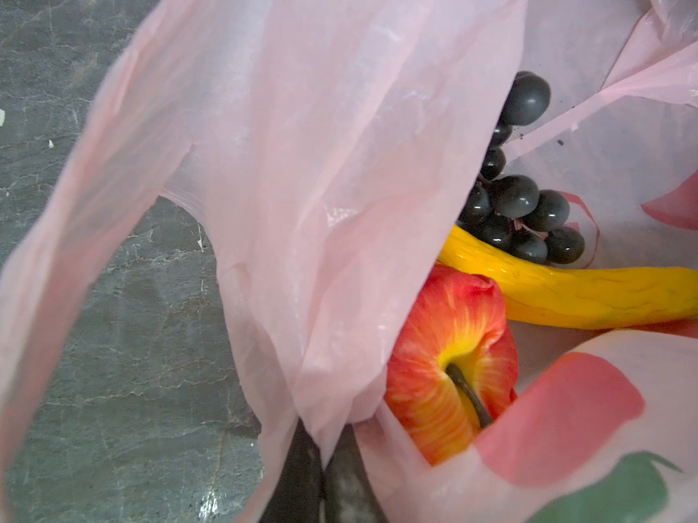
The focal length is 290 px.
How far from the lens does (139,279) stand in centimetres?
14.1

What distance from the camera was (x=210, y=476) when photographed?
0.133 m

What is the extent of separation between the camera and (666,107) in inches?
7.84

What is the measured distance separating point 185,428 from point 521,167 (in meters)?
0.221

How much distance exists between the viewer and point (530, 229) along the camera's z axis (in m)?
0.158

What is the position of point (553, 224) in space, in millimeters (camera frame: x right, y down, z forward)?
(96, -17, 147)

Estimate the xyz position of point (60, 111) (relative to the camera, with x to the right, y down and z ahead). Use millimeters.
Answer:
(-164, -80, 149)

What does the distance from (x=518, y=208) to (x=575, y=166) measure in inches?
3.06

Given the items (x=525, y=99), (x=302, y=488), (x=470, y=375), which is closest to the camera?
(x=302, y=488)

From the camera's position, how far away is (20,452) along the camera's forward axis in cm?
12.4

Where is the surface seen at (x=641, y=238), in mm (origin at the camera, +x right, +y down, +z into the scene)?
(165, -13, 181)

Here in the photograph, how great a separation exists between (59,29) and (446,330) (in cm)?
26.0

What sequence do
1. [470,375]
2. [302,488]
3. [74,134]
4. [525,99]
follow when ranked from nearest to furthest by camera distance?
[302,488]
[470,375]
[525,99]
[74,134]

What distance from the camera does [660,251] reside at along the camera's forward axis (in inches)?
7.13

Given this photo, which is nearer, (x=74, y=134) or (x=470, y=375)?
(x=470, y=375)

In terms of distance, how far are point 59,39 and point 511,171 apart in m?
0.278

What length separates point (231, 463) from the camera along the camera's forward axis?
13.5cm

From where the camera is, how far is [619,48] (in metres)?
0.202

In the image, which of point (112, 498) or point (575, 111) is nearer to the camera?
point (112, 498)

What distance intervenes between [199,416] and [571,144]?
0.249 metres

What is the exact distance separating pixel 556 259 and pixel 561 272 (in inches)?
0.84

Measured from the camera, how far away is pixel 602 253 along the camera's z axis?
17.7cm
